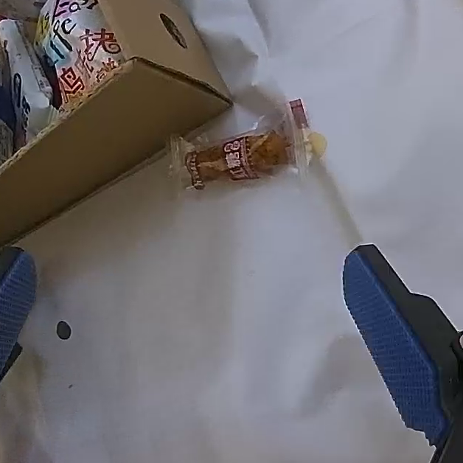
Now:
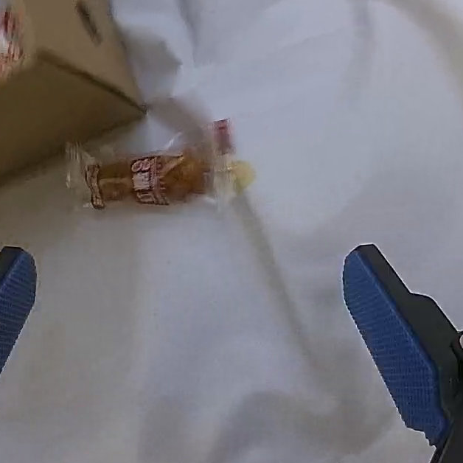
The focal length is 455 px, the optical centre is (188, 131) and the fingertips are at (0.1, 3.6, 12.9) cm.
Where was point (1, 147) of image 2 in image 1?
[111, 144]
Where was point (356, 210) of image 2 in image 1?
[415, 167]
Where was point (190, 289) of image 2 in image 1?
[280, 249]
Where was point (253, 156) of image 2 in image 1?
[325, 128]
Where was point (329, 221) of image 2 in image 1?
[394, 179]
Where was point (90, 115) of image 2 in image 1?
[186, 109]
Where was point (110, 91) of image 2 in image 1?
[200, 87]
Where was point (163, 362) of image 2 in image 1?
[259, 317]
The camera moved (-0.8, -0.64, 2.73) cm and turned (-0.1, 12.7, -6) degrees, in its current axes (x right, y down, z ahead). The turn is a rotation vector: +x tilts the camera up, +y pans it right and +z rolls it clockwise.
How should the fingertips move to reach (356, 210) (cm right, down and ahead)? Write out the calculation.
Match in image 1: (415, 167)
Lens distortion: too large to triangulate
Depth ≈ 13.9 cm
Right of the camera ≈ 5.5 cm
Down from the camera ≈ 2.6 cm
Offset = (right, down, depth) - fingertips = (5.5, 2.6, 13.9) - (0.1, 3.6, 12.9) = (5.4, -1.0, 1.0) cm
If I closed now, would that point be between the fingertips? no
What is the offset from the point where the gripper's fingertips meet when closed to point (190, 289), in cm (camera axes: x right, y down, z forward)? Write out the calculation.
Match in image 1: (280, 249)
Lens distortion: small
Corrected for the turn = (280, 249) rotated by (0.1, -12.7, 6) degrees = (166, 250)
Disparity in y = 250 - 289 = -39 px
Pixels from centre = 250 - 131 = 119 px
Depth = (focal length × move down - pixels from centre × move ahead) / disparity = (455 × (-0.64) - 119 × 2.73) / (-39) = (-291.2 - 324.87) / (-39) = -616.07 / (-39) = 15.8 cm
Right of the camera ≈ 0.1 cm
Down from the camera ≈ 5.7 cm
Offset = (right, down, depth) - fingertips = (0.1, 5.7, 15.8) - (0.1, 3.6, 12.9) = (0.0, 2.1, 2.9) cm
If I closed now, would that point be between the fingertips? no
